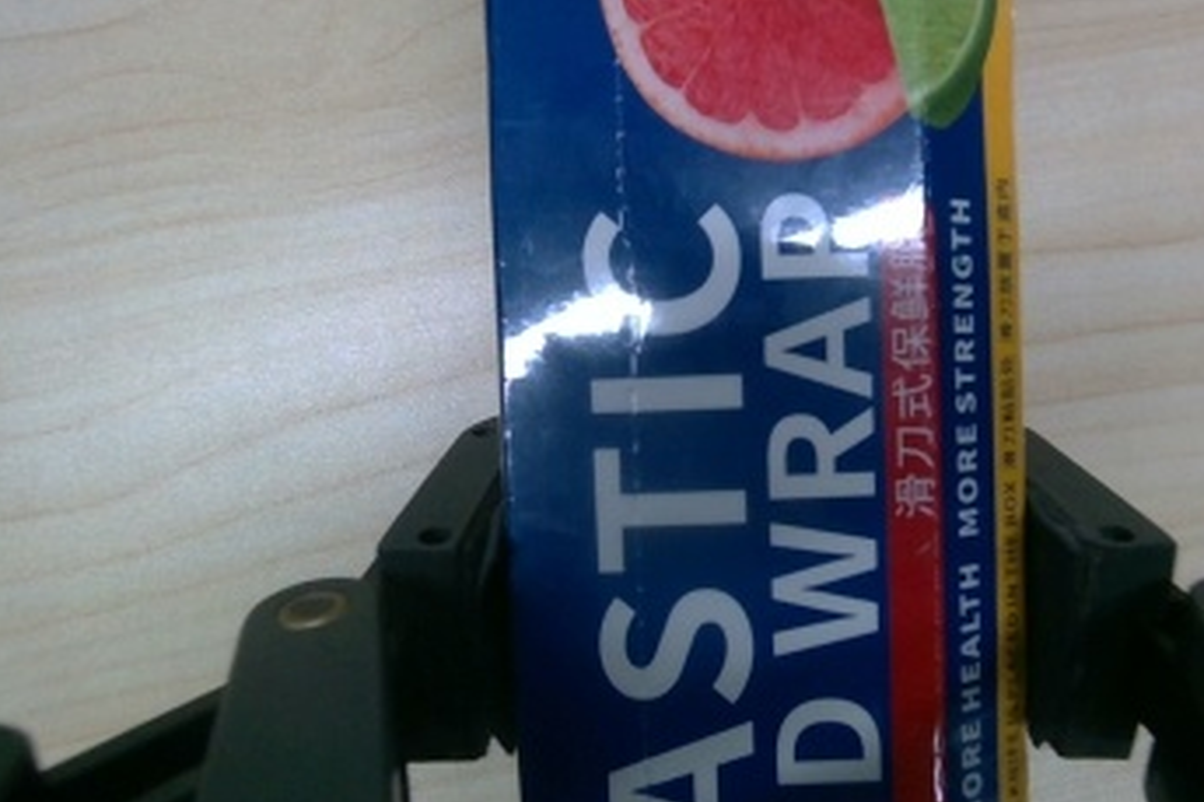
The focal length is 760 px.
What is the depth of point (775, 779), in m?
0.073
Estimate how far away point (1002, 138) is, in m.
0.073
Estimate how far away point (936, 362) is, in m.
0.073
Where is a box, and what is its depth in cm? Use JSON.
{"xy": [757, 229], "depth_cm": 7.1}
